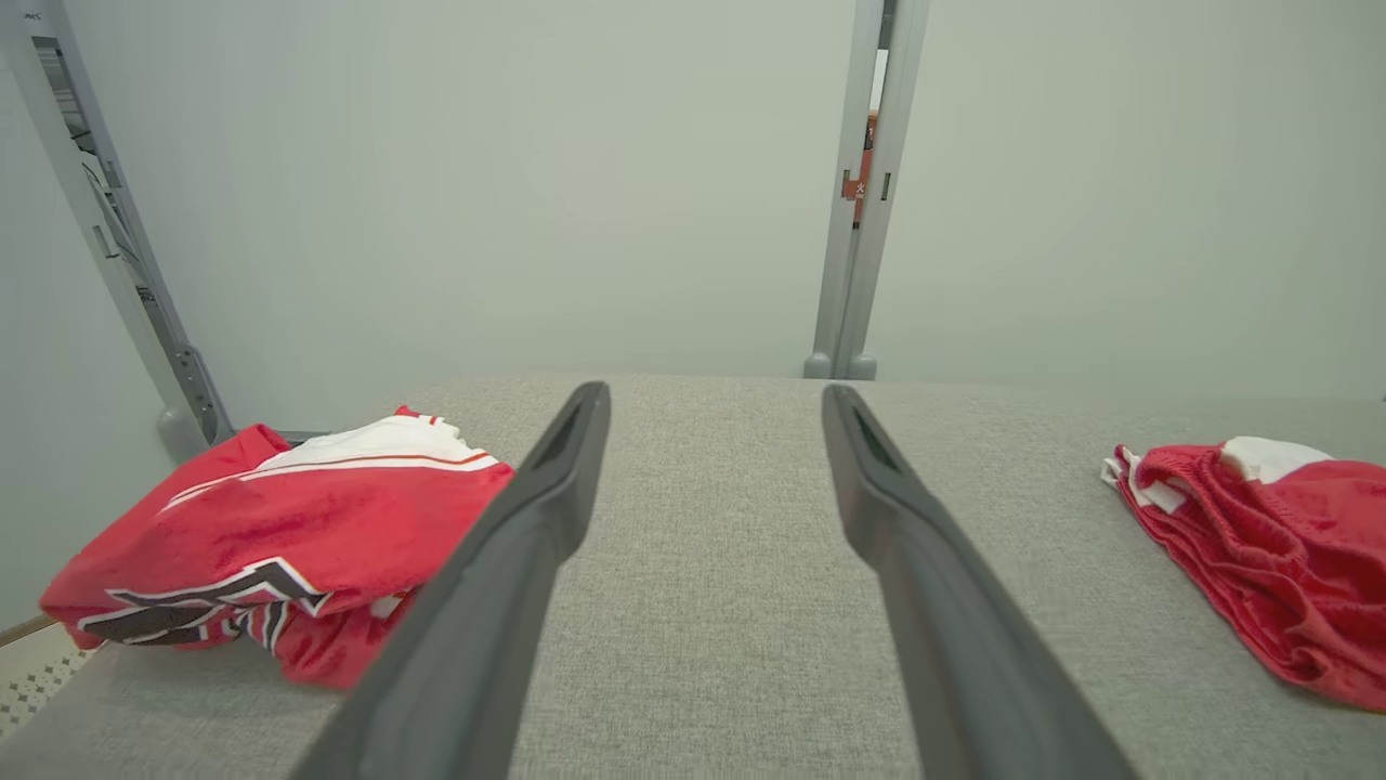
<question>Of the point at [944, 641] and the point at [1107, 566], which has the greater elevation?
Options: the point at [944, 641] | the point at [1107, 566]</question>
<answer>the point at [944, 641]</answer>
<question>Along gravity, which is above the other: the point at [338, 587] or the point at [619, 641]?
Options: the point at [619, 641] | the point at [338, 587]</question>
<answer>the point at [338, 587]</answer>
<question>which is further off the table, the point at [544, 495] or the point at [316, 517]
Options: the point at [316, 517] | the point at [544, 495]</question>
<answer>the point at [544, 495]</answer>
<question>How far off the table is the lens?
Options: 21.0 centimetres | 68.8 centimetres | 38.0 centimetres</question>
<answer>21.0 centimetres</answer>
